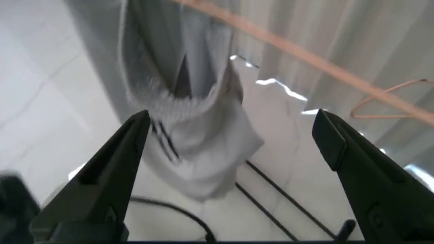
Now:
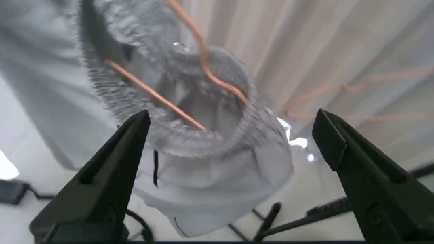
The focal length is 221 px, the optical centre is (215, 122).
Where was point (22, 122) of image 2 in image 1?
[109, 131]
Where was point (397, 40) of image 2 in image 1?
out of view
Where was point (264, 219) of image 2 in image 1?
[333, 236]
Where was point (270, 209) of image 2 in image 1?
[341, 226]
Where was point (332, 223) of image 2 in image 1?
out of view
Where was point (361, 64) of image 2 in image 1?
out of view
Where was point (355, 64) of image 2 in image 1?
out of view
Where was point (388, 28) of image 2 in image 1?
out of view
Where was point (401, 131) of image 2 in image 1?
out of view
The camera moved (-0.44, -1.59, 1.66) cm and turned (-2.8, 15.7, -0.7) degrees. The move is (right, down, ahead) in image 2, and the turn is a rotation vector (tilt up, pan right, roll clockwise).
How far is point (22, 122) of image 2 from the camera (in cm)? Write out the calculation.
In image 1: (109, 131)
Lens distortion: small
Without the rotation = (109, 131) rotated by (2.8, -15.7, 0.7) degrees = (21, 119)
Parallax in y = 119 - 122 = -3 px, too small to triangulate
Depth by eye: about 111.7 cm
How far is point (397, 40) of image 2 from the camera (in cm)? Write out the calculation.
In image 1: out of view, so can't triangulate
Depth by eye: about 81.1 cm
